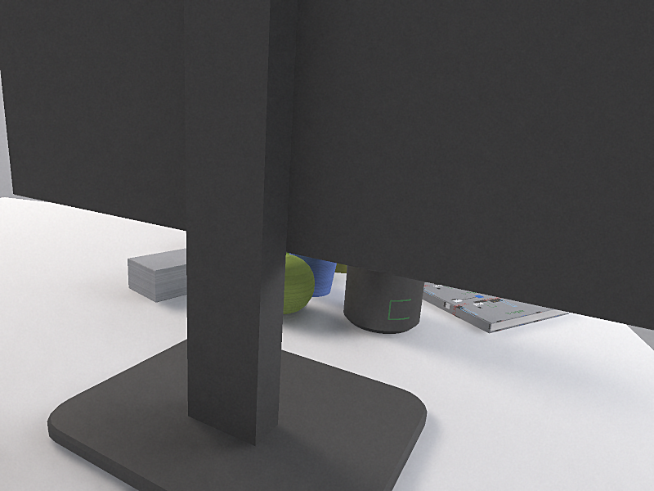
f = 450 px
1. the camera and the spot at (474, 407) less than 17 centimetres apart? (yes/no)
No.
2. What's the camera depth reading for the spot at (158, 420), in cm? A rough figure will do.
About 29 centimetres.
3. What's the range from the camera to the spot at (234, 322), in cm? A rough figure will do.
About 26 centimetres.
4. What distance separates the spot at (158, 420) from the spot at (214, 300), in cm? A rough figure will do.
About 10 centimetres.
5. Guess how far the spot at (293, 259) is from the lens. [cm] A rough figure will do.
About 49 centimetres.
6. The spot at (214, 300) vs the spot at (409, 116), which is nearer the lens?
The spot at (409, 116).
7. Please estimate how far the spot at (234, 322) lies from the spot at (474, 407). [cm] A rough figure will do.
About 21 centimetres.
